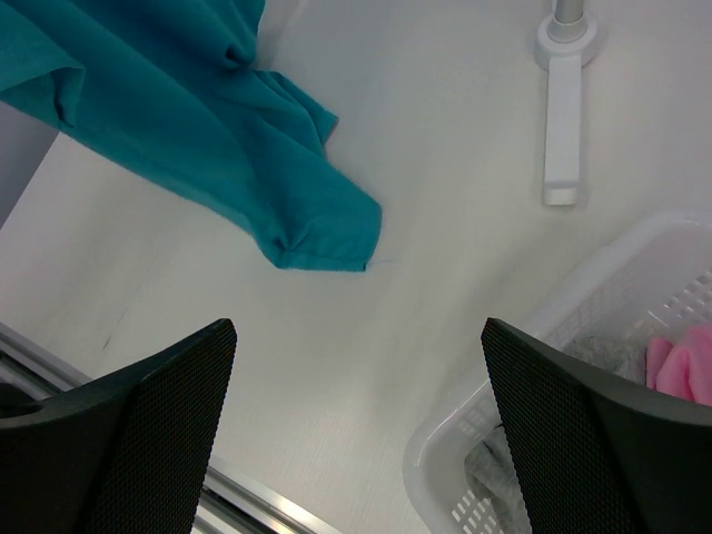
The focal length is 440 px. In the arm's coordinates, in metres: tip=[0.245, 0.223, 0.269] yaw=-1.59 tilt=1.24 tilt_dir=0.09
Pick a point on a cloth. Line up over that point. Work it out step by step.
Cloth: pixel (491, 473)
Spot straight below the gripper: (447, 390)
Error right in the picture ≈ 0.033 m
Error up in the picture ≈ -0.060 m
Picture right, in the arm's axes = (cos(yaw), sin(yaw)) = (cos(-1.59), sin(-1.59)) = (-0.019, -1.000)
Picture up, in the arm's axes = (-sin(yaw), cos(yaw)) = (1.000, -0.019)
Move = error right × picture right + error up × picture up = 0.033 × (-0.019, -1.000) + (-0.060) × (1.000, -0.019) = (-0.061, -0.032) m
New position = tip + move = (0.245, 0.223) + (-0.061, -0.032) = (0.184, 0.191) m
Length of the move = √((-0.061)² + (-0.032)²) = 0.069 m
Lined up already (within 0.02 m)? 0.069 ≥ 0.02, so no
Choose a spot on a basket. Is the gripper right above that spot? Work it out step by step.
Basket: pixel (643, 288)
Spot straight below the gripper: (447, 390)
Error right in the picture ≈ 0.151 m
Error up in the picture ≈ 0.062 m
Picture right, in the arm's axes = (cos(yaw), sin(yaw)) = (cos(-1.59), sin(-1.59)) = (-0.019, -1.000)
Picture up, in the arm's axes = (-sin(yaw), cos(yaw)) = (1.000, -0.019)
Move = error right × picture right + error up × picture up = 0.151 × (-0.019, -1.000) + 0.062 × (1.000, -0.019) = (0.059, -0.152) m
New position = tip + move = (0.245, 0.223) + (0.059, -0.152) = (0.304, 0.071) m
Length of the move = √(0.059² + (-0.152)²) = 0.163 m
Lined up (within 0.02 m)? 0.163 ≥ 0.02, so no
